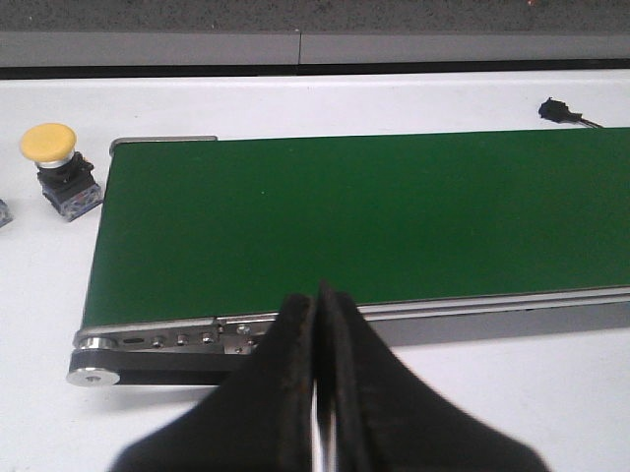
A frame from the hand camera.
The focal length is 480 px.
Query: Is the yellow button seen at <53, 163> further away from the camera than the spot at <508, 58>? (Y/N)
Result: N
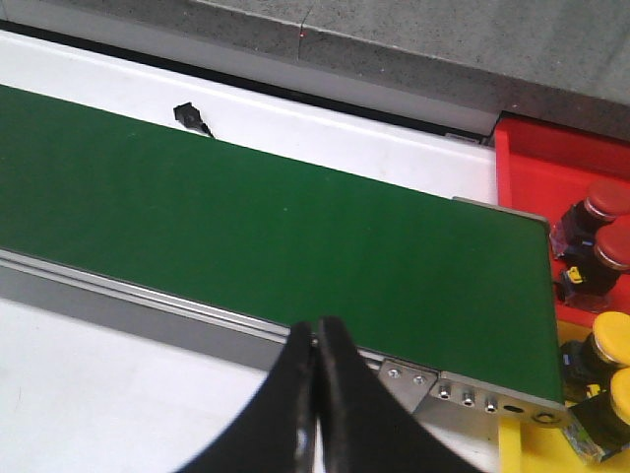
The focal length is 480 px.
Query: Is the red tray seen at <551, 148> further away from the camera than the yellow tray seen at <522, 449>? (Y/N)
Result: Y
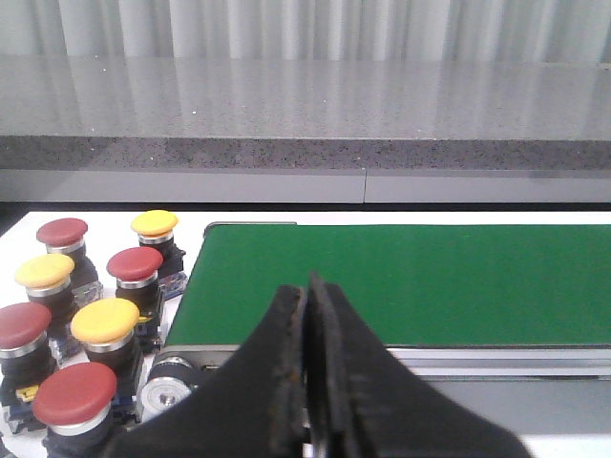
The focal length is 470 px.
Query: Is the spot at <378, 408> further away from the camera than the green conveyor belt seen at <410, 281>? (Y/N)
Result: N
